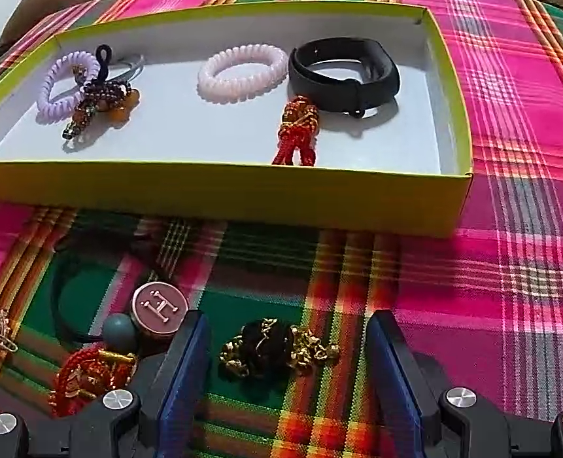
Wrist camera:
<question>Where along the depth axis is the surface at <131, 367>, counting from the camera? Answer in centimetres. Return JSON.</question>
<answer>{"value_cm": 11.7}</answer>
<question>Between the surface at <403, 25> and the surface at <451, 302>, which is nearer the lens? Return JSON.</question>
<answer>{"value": "surface at <451, 302>"}</answer>
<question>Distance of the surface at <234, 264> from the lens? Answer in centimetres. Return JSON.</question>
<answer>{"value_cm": 14.8}</answer>
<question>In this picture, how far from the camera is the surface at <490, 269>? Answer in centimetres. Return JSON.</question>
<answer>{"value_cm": 13.4}</answer>
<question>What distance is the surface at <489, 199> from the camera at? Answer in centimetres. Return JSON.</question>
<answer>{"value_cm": 15.3}</answer>
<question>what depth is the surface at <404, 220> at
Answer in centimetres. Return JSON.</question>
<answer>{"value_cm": 13.8}</answer>
